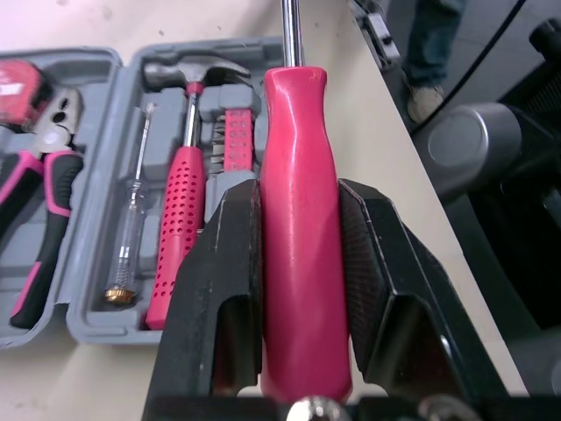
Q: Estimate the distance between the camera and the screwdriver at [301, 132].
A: 3.5 inches
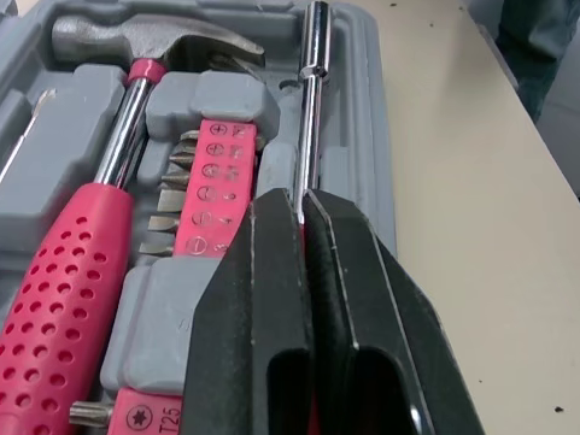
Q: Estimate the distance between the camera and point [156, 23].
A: 6.7 inches
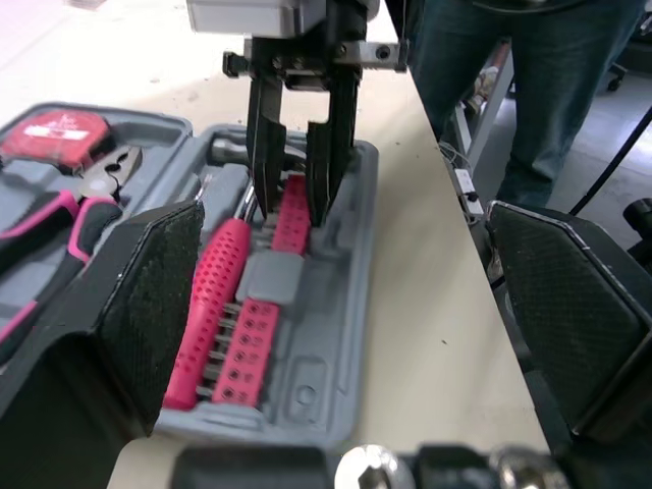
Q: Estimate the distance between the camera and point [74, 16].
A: 17.8 inches
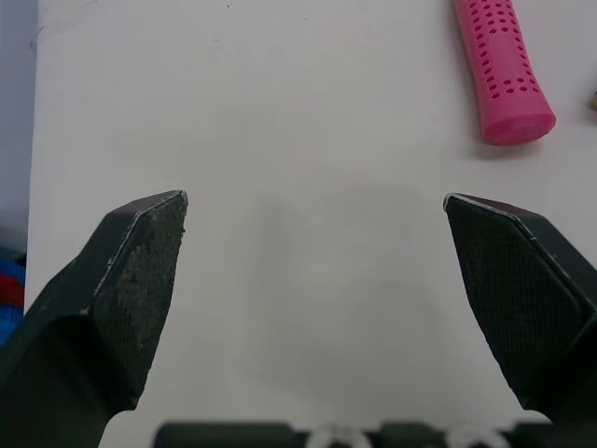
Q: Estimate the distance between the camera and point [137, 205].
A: 3.0 inches
